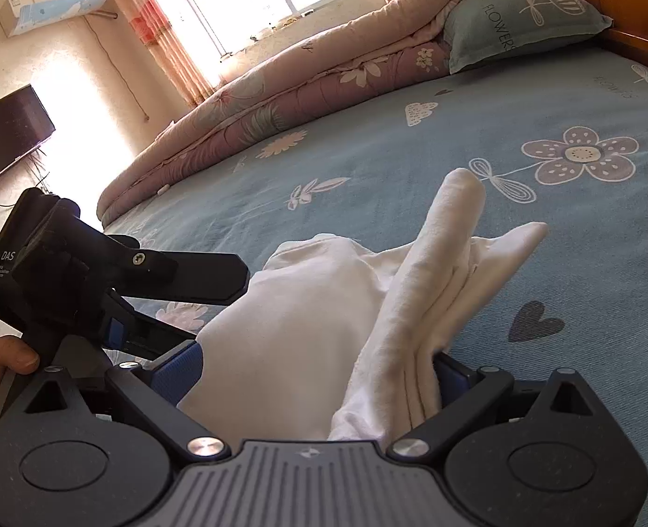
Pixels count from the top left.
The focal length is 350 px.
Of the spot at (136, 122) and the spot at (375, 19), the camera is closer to the spot at (375, 19).
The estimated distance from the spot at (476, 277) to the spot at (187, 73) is two hundred eighty-seven centimetres.
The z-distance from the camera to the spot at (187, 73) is two hundred thirty centimetres.
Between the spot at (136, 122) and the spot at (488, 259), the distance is two hundred ninety-two centimetres.
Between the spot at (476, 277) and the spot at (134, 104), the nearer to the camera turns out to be the spot at (476, 277).
